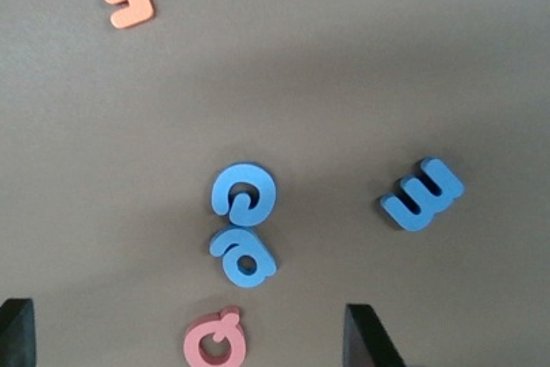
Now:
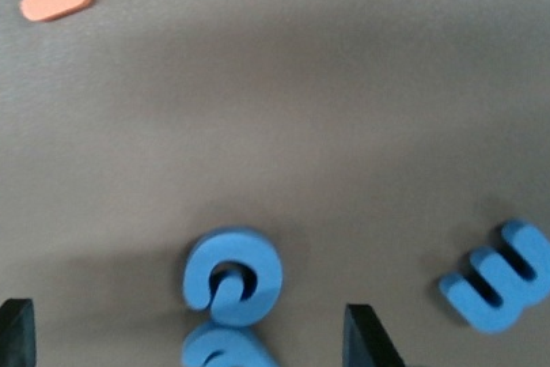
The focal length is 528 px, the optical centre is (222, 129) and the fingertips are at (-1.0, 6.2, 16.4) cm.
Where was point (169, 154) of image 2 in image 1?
[202, 114]
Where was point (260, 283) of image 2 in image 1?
[261, 198]
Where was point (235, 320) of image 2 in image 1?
[245, 222]
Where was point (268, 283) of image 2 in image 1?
[266, 198]
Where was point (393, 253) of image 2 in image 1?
[349, 179]
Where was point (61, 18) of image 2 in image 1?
[135, 26]
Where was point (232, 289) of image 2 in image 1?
[243, 201]
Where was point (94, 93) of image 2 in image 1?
[154, 74]
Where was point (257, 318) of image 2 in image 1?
[259, 221]
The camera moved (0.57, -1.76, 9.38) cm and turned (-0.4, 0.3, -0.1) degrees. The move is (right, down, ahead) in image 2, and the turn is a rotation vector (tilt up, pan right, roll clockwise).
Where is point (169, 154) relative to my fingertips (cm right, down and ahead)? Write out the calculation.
Same point in image 1: (202, 114)
Lens distortion: small
Corrected for the turn = (202, 114) rotated by (0.4, -0.3, 0.1) degrees = (199, 110)
Disparity in y = 110 − 154 = -44 px
Pixels from centre = 110 − 129 = -19 px
Depth = (focal length × move down − pixels from centre × move ahead) ÷ disparity = (528 × (-1.76) − (-19) × 9.38) ÷ (-44) = (-929.28 − (-178.22)) ÷ (-44) = -751.06 ÷ (-44) = 17.1 cm
Right of the camera = (x − centre x) × depth ÷ focal length = (169 − 222) × 17.1 ÷ 528 = -1.7 cm
Down from the camera = (y − centre y) × depth ÷ focal length = (154 − 129) × 17.1 ÷ 528 = 0.8 cm
From the fingertips = (right, down, depth) − fingertips = (-1.7, 0.8, 17.1) − (-1.0, 6.2, 16.4) = (-0.7, -5.4, 0.7) cm
Would the fingertips close on that exact spot? no
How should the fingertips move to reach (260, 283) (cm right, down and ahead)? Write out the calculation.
Same point in image 1: (261, 198)
Lens distortion: small
Corrected for the turn = (261, 198) rotated by (0.4, -0.3, 0.1) degrees = (258, 194)
Disparity in y = 194 − 283 = -89 px
Pixels from centre = 194 − 129 = 65 px
Depth = (focal length × move down − pixels from centre × move ahead) ÷ disparity = (528 × (-1.76) − 65 × 9.38) ÷ (-89) = (-929.28 − 609.7) ÷ (-89) = -1538.98 ÷ (-89) = 17.3 cm
Right of the camera = (x − centre x) × depth ÷ focal length = (260 − 222) × 17.3 ÷ 528 = 1.2 cm
Down from the camera = (y − centre y) × depth ÷ focal length = (283 − 129) × 17.3 ÷ 528 = 5.0 cm
From the fingertips = (right, down, depth) − fingertips = (1.2, 5.0, 17.3) − (-1.0, 6.2, 16.4) = (2.2, -1.2, 0.9) cm
Would the fingertips close on that exact spot? maybe
